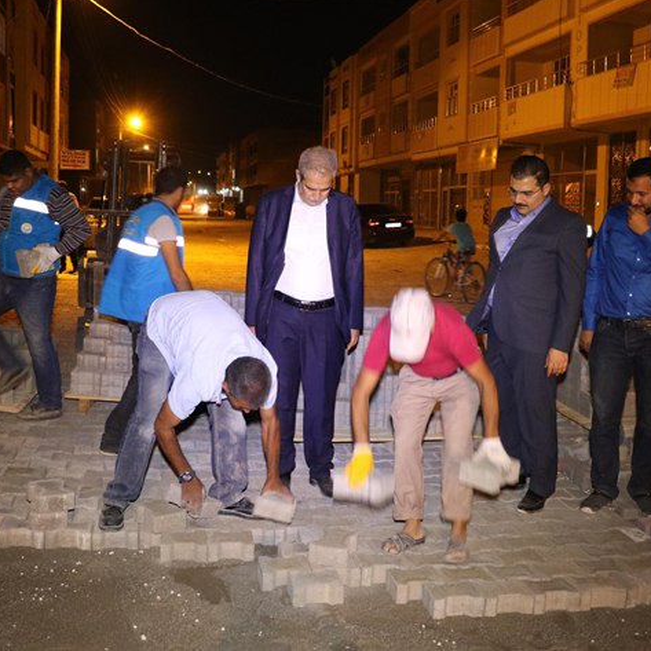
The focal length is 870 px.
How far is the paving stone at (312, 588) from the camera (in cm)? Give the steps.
Opposite edges: (286, 589), (344, 586)
True size ≈ 26.1 cm
Size in the image = sqrt((344 - 286)^2 + (589 - 586)^2) = 58 px
Depth = focal length * true size / size in the image = 870 * 26.1 / 58 = 391.5 cm
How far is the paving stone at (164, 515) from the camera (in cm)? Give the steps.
Opposite edges: (136, 517), (186, 517)
True size ≈ 25.7 cm
Size in the image = 186 - 136 = 50 px
Depth = focal length * true size / size in the image = 870 * 25.7 / 50 = 447.2 cm
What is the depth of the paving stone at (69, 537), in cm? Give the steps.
Opposite edges: (43, 536), (93, 538)
True size ≈ 25.4 cm
Size in the image = sqrt((93 - 43)^2 + (538 - 536)^2) = 50 px
Depth = focal length * true size / size in the image = 870 * 25.4 / 50 = 442.0 cm
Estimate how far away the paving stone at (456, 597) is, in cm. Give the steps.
Opposite edges: (422, 601), (498, 597)
True size ≈ 33.9 cm
Size in the image = sqrt((498 - 422)^2 + (601 - 597)^2) = 76 px
Depth = focal length * true size / size in the image = 870 * 33.9 / 76 = 388.1 cm
